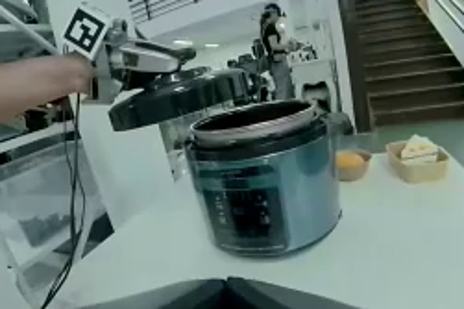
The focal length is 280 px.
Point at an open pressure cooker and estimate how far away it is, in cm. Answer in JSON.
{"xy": [267, 176], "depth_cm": 36.1}
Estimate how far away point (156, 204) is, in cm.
75.9
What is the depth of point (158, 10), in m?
6.86
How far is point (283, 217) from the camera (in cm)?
37.4
